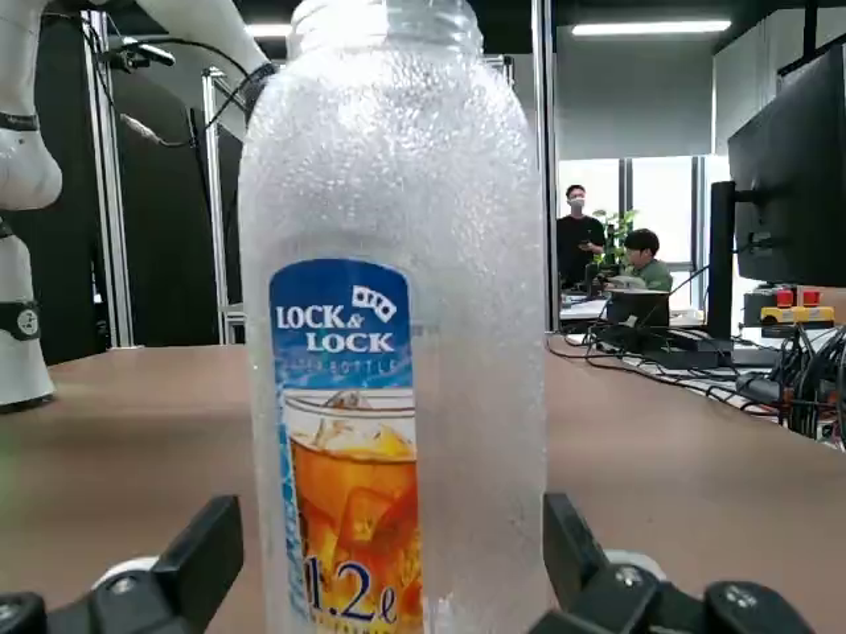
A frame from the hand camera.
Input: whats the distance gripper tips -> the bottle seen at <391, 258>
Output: Roughly 7.9 cm
